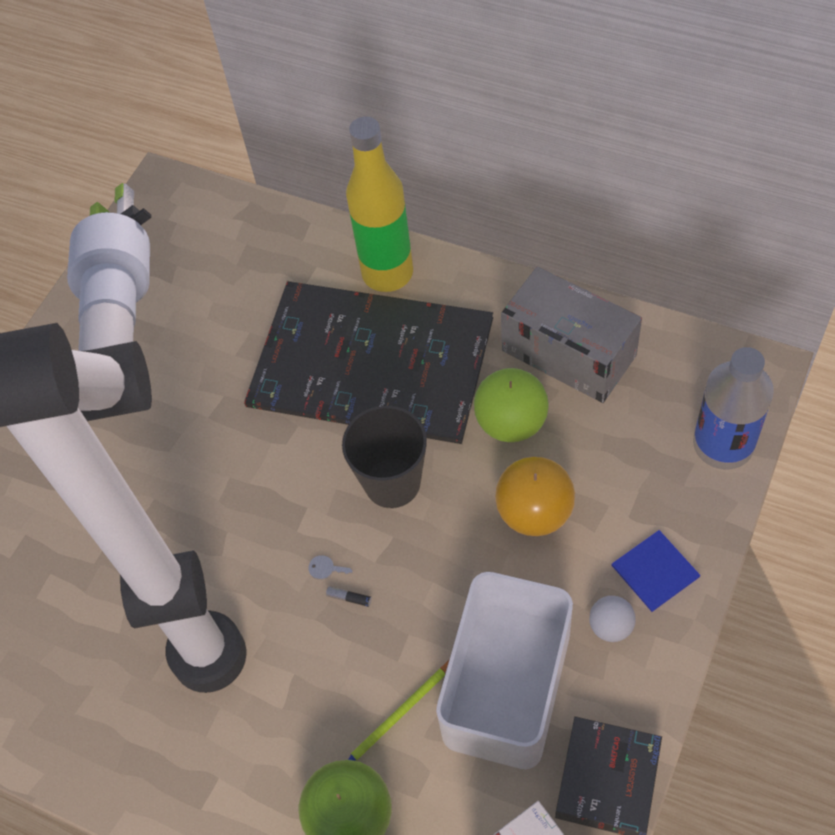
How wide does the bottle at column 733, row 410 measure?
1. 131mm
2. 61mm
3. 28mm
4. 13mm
2. 61mm
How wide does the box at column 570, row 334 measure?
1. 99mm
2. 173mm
1. 99mm
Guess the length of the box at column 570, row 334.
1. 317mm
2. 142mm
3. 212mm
2. 142mm
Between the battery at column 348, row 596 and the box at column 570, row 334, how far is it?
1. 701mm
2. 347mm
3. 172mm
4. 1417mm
2. 347mm
